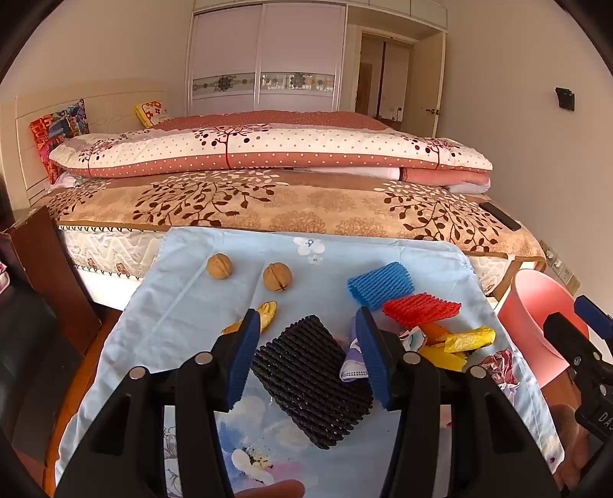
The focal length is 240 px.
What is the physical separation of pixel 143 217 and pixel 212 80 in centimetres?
250.6

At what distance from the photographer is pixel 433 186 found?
658mm

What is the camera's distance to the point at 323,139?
57.8 centimetres

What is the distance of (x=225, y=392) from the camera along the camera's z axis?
0.063 m

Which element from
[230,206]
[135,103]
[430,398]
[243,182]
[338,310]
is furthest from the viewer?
[135,103]

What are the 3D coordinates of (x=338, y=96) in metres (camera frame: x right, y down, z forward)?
(0.334, -1.651, 2.091)

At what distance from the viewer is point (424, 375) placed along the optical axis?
0.063 m

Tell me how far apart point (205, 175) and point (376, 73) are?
3.363m

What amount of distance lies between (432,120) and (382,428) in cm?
282.8

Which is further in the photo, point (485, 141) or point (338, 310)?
point (485, 141)

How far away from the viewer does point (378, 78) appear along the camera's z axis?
263.3 centimetres

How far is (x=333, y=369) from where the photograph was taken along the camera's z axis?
0.171 metres

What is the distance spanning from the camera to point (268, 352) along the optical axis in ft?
0.532

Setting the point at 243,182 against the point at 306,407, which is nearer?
the point at 306,407

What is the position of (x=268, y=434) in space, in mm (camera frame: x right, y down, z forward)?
(-31, 148, 148)

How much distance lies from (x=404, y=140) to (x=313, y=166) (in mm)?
272

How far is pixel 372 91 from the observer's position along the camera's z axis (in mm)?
2771

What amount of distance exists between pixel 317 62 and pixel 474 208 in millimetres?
2304

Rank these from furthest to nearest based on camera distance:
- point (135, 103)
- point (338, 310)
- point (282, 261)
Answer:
1. point (135, 103)
2. point (282, 261)
3. point (338, 310)

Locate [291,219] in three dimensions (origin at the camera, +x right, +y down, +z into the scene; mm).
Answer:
(-30, -63, 445)

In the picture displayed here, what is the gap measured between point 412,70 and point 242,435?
12.220ft

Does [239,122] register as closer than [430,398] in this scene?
No

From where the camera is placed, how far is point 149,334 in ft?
0.682
